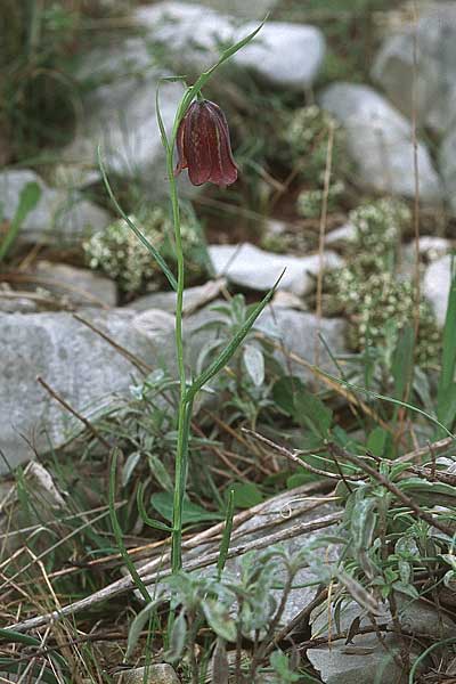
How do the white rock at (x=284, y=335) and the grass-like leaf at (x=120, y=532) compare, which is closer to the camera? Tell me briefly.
The grass-like leaf, I think.
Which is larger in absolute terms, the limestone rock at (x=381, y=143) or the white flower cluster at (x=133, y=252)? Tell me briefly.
The limestone rock, at its longest.
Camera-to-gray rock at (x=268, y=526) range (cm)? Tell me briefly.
Close to 51.7cm.
